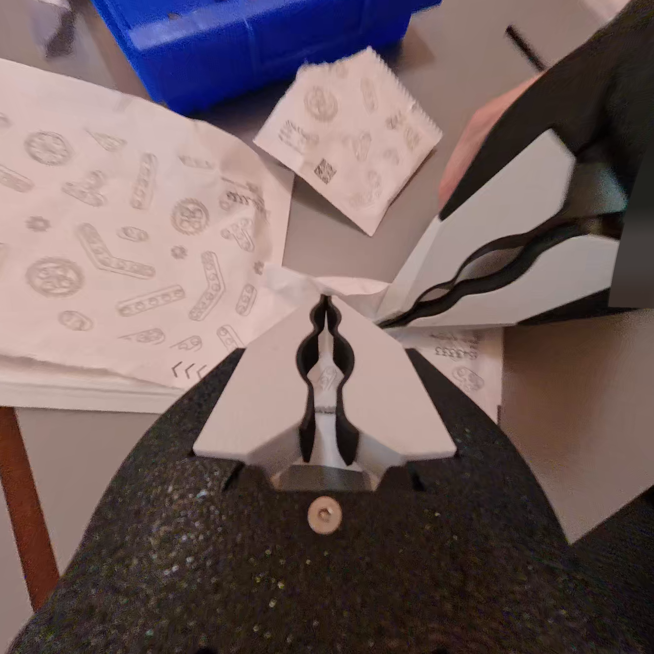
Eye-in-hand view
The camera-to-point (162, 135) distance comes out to 15.0 cm.
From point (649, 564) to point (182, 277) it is 32.6 cm.
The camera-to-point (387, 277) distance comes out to 16.8 cm.
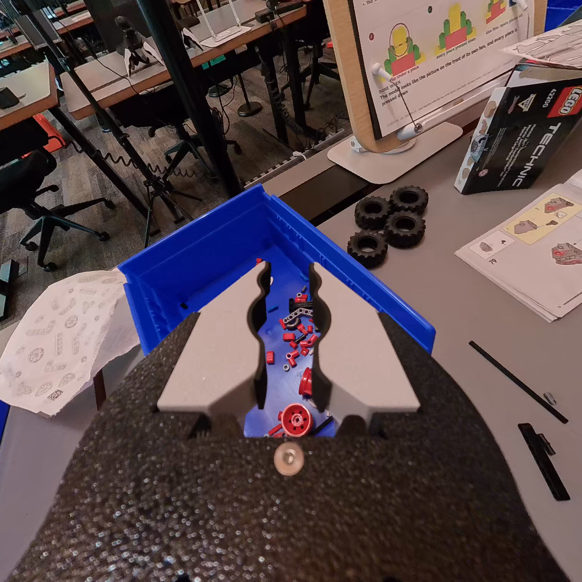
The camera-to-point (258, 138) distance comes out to 206.0 cm.
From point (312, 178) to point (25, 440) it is 58.8 cm.
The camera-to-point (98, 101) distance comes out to 102.7 cm.
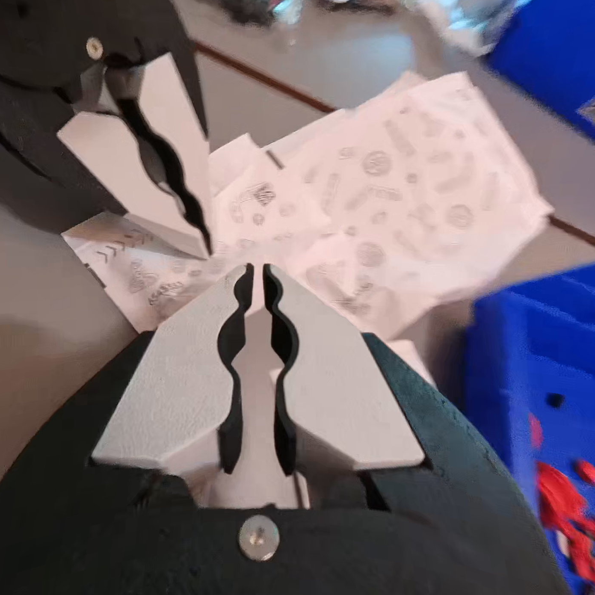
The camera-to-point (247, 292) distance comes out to 12.3 cm.
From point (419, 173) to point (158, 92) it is 18.6 cm.
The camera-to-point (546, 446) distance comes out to 26.4 cm.
